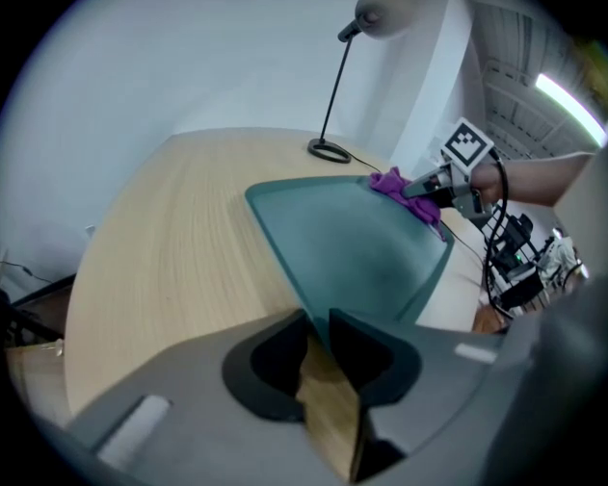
Q: Now find how far the surface at (269, 221) is from the surface at (350, 147).
A) 61 centimeters B) 92 centimeters
A: A)
Q: What's the range from the camera to the surface at (239, 225)?
A) 7 centimeters B) 2 centimeters C) 16 centimeters D) 3 centimeters
A: C)
Q: Depth-wise, which is further back, the surface at (339, 174) or the surface at (272, 248)?
A) the surface at (339, 174) B) the surface at (272, 248)
A: A)
Q: The surface at (269, 221) or the surface at (318, 319), which one's closer?
A) the surface at (318, 319) B) the surface at (269, 221)
A: A)
Q: Depth of the surface at (212, 236) from the viewer?
A) 14 centimeters B) 7 centimeters
A: A)
Q: How far from the camera would you say the surface at (350, 147) is?
A) 17 centimeters B) 56 centimeters C) 101 centimeters D) 31 centimeters
A: B)
